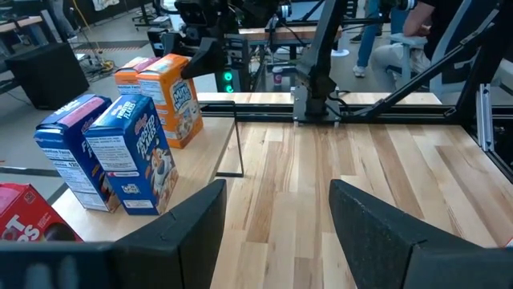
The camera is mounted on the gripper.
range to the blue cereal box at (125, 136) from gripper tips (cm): 19.1
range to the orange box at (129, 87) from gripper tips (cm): 34.4
